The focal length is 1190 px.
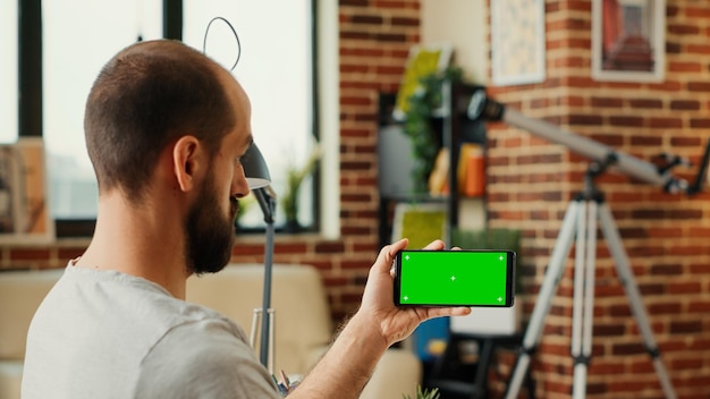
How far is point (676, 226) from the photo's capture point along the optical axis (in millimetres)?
4938

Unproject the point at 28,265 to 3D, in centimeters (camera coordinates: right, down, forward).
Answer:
(-138, 28, 502)

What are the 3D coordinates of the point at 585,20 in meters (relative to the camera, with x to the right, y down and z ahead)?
(0.92, -0.71, 4.75)

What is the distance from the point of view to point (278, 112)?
564cm

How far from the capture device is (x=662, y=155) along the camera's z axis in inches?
180

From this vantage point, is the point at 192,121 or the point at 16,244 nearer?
the point at 192,121

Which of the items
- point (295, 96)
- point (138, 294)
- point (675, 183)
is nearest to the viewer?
point (138, 294)

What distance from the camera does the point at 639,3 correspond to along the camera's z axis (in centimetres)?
482

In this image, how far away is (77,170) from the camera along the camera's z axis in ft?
17.0

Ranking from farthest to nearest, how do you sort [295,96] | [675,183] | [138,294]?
[295,96] > [675,183] > [138,294]

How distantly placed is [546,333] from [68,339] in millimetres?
3712

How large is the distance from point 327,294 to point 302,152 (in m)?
0.70

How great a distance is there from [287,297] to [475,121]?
3.71 feet

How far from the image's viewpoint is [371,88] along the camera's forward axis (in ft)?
18.6

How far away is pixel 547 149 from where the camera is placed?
482 cm

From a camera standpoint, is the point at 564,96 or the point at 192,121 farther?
the point at 564,96

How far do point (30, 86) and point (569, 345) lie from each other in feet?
8.30

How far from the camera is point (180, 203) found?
1.33 meters

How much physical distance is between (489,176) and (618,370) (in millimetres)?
990

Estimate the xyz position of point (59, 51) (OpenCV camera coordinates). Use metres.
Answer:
(-1.29, -0.64, 5.17)

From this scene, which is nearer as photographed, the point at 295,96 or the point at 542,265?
the point at 542,265

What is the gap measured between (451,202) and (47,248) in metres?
1.74

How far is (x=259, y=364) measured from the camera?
124 cm
